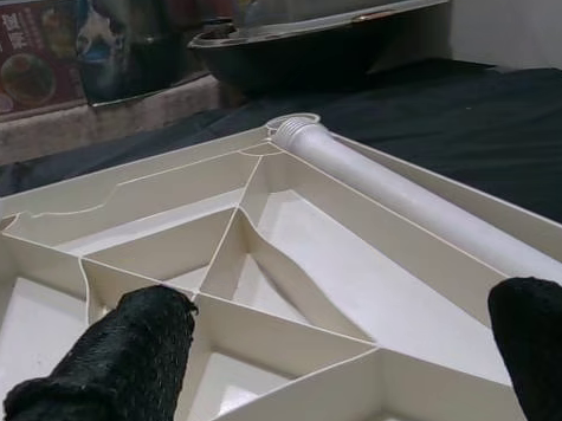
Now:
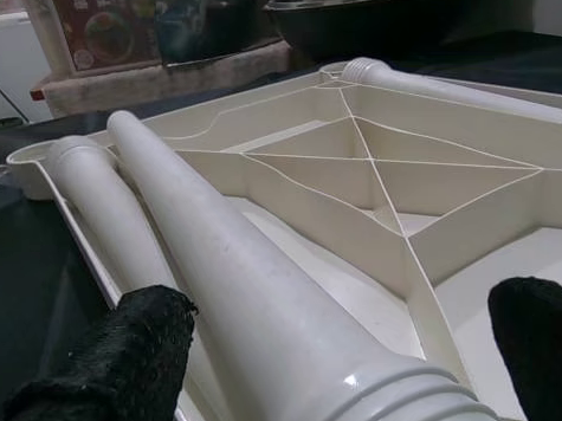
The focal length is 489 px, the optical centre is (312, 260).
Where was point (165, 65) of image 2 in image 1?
[91, 105]
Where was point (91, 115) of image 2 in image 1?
[9, 167]
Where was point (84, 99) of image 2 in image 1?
[6, 145]
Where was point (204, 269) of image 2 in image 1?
hidden
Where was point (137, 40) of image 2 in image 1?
[60, 81]
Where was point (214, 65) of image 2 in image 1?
[143, 103]
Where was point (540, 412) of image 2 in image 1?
on the gripper
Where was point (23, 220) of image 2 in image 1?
out of view
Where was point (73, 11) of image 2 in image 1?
out of view
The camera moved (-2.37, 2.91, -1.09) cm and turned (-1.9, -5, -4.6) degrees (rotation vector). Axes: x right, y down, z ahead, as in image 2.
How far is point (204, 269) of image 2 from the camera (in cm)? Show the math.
In image 1: hidden, so can't triangulate
Estimated depth ≈ 16.4 cm
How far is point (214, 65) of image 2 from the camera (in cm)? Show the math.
In image 1: (143, 103)
Lens distortion: small
Without the rotation = (143, 103) rotated by (1.9, 5, 4.6) degrees = (201, 78)
Shift in x = 201 - 214 = -13 px
Pixels from centre = 201 - 312 = -111 px
Depth = (focal length · move right - pixels from centre · move ahead) / shift = (489 · (-2.37) - (-111) · (-1.09)) / (-13) = (-1158.93 - 120.99) / (-13) = -1279.92 / (-13) = 98.5 cm
